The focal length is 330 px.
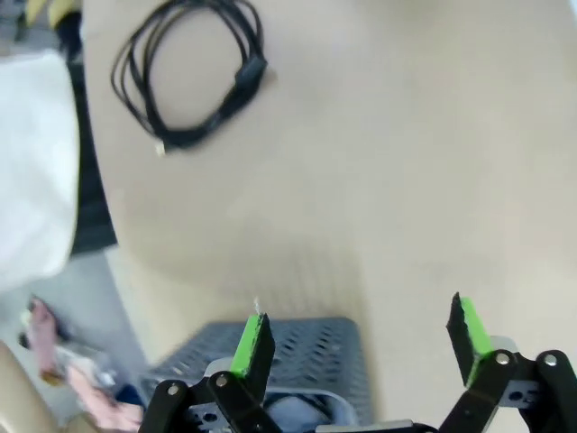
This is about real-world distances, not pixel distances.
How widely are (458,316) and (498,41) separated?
0.265 meters

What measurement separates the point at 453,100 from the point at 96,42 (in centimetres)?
45.2

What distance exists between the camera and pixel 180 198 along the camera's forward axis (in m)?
0.361

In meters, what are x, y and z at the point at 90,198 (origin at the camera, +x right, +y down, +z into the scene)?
(-0.289, -0.035, 0.415)

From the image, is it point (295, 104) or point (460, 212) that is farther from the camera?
point (295, 104)

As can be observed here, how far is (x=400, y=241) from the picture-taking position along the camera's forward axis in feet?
0.977

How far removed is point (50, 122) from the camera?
1.093 ft

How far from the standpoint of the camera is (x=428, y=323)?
0.308 metres

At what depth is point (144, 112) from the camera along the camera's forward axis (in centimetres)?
35.1

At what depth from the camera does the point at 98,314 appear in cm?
183.5

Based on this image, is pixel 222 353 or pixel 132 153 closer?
pixel 222 353

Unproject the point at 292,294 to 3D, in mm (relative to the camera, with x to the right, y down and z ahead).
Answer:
(3, 78, 346)

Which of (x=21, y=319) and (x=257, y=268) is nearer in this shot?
(x=257, y=268)

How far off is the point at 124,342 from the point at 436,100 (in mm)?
2151

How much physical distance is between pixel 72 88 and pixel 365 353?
0.518 m

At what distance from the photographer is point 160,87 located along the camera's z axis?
0.337 meters

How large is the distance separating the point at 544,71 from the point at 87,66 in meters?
0.556

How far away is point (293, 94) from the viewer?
0.296 metres

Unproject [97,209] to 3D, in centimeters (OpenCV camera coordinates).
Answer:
(-28.5, -1.8, 42.9)

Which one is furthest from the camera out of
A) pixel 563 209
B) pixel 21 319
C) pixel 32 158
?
pixel 21 319

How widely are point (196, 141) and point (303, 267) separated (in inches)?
6.86

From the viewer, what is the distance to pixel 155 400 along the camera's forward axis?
8.5 cm

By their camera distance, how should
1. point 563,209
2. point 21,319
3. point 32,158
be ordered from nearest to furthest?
1. point 563,209
2. point 32,158
3. point 21,319
